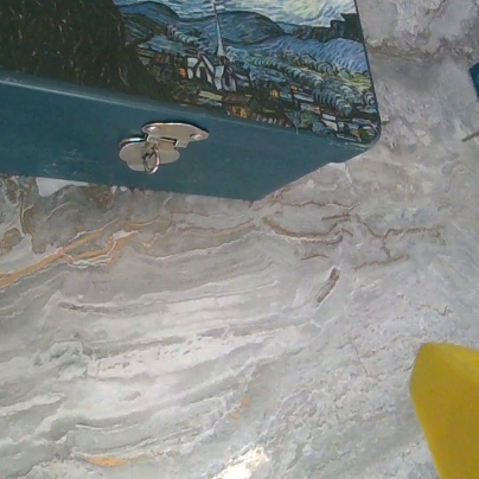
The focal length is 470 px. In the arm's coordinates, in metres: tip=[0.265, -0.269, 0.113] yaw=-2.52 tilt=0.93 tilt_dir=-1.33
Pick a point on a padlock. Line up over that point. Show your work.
Padlock: at (149, 149)
Where the gripper would land: (66, 377)
Gap right in the picture ≈ 0.011 m
Gap up in the picture ≈ 0.075 m
Picture right, in the arm's axes = (cos(yaw), sin(yaw)) = (cos(-2.52), sin(-2.52)) = (-0.813, -0.582)
Picture up, in the arm's axes = (-sin(yaw), cos(yaw)) = (0.582, -0.813)
Move = gap right * picture right + gap up * picture up = 0.011 * (-0.813, -0.582) + 0.075 * (0.582, -0.813) = (0.035, -0.067) m
Target = tip + move = (0.265, -0.269) + (0.035, -0.067) = (0.300, -0.336) m
Length of the move = sqrt(0.035^2 + (-0.067)^2) = 0.076 m
Lined up before the move (within 0.02 m)? 0.076 >= 0.02, so no
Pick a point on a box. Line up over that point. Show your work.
Box: at (123, 17)
Where the gripper would land: (66, 377)
Gap right in the picture ≈ -0.010 m, after correcting for the viewing angle (in raw pixels, the point is right of the landing spot)
Gap up in the picture ≈ 0.102 m
Picture right, in the arm's axes = (cos(yaw), sin(yaw)) = (cos(-2.52), sin(-2.52)) = (-0.813, -0.582)
Picture up, in the arm's axes = (-sin(yaw), cos(yaw)) = (0.582, -0.813)
Move = gap right * picture right + gap up * picture up = -0.010 * (-0.813, -0.582) + 0.102 * (0.582, -0.813) = (0.067, -0.077) m
Target = tip + move = (0.265, -0.269) + (0.067, -0.077) = (0.332, -0.346) m
Length of the move = sqrt(0.067^2 + (-0.077)^2) = 0.102 m
Lined up before the move (within 0.02 m)? 0.102 >= 0.02, so no
